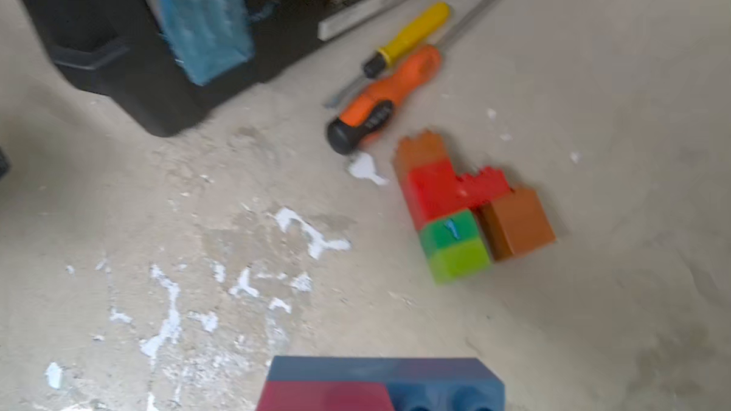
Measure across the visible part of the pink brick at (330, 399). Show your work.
Real size ≈ 3.1 cm
Endpoints: (259, 399), (389, 399)
Size in pixels = 389 - 259 = 130 px
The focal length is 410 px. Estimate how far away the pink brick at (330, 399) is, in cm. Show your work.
Distance from the camera = focal length * real size / size in pixels = 410 * 3.1 / 130 = 9.8 cm
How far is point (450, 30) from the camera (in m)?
0.346
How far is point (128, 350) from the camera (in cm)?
30.2
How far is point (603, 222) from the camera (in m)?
0.313
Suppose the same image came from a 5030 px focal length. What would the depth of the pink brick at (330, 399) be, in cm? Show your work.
Distance from the camera = focal length * real size / size in pixels = 5030 * 3.1 / 130 = 119.9 cm
